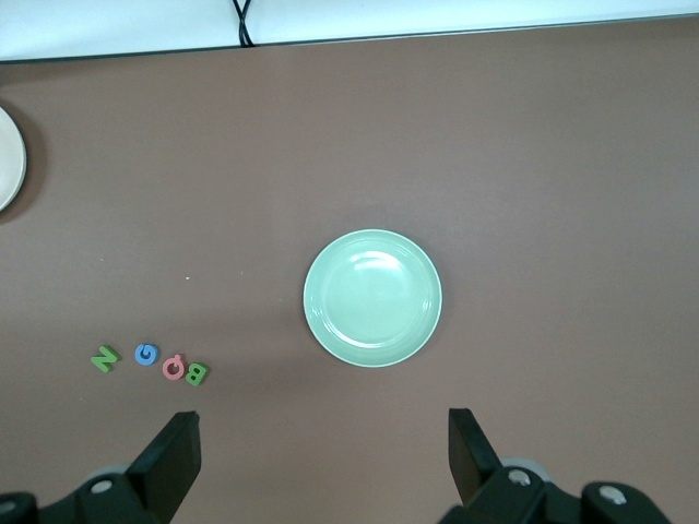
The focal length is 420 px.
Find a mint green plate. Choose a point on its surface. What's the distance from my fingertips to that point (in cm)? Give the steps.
Where the fingertips would meet: at (324, 417), depth ≈ 16.4 cm
Mint green plate: at (372, 292), depth ≈ 62.4 cm
Ahead = object depth - fingertip depth = 62.4 - 16.4 = 46.0 cm
Right of the fingertips ≈ 4.2 cm
Down from the fingertips ≈ -1.8 cm
Total distance = √(ahead² + right² + down²) = √(46.0² + 4.2² + (-1.8)²) = 46.2 cm
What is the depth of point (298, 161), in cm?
62.8
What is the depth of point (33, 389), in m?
0.63
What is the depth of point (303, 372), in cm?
63.0
